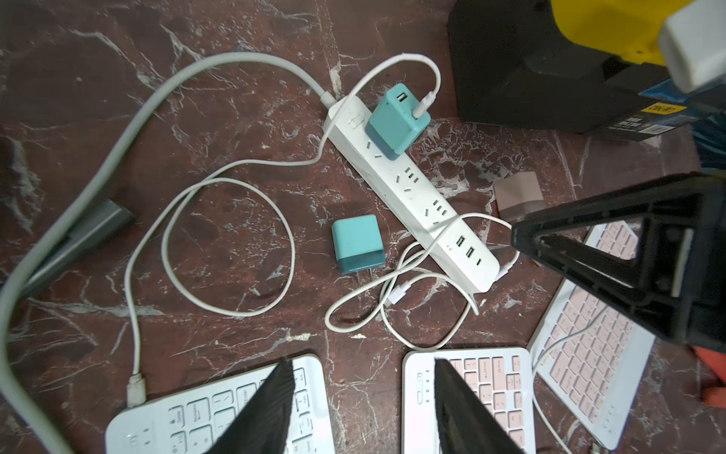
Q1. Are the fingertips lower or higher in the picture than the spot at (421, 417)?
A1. In the picture, the fingertips appear higher than the spot at (421, 417).

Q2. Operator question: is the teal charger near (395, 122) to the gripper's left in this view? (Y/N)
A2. N.

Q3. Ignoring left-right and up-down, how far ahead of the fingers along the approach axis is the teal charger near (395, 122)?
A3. 16.2 centimeters from the fingertips.

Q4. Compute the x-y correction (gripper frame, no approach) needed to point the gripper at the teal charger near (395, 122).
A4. Move the gripper 2.8 centimeters to the right and 6.5 centimeters up.

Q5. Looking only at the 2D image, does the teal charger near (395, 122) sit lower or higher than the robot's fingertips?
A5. In the 2D image, the teal charger near (395, 122) appears higher than the robot's fingertips.

